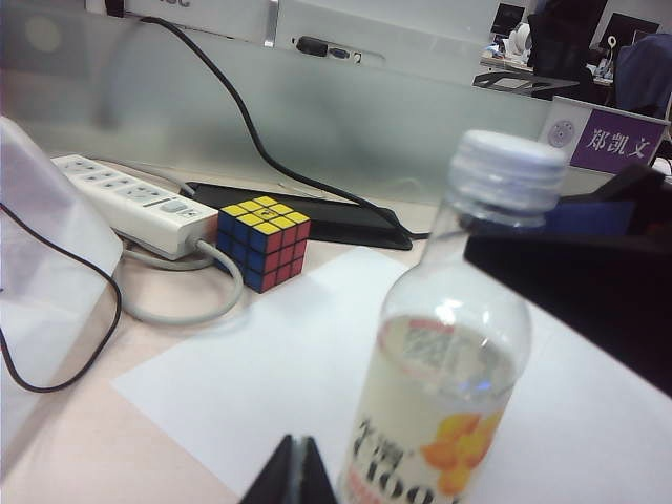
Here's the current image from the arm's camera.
1. If the photo were cut along a vertical line running between the white power strip at pixel (134, 205) and the coloured cube at pixel (264, 242), which piece would hold the coloured cube at pixel (264, 242), the left or right one?
right
2. From the camera's view, which side of the coloured cube at pixel (264, 242) faces away from the white power strip at pixel (134, 205), right or left, so a sideways reach there won't hit the white power strip at pixel (134, 205)?
right
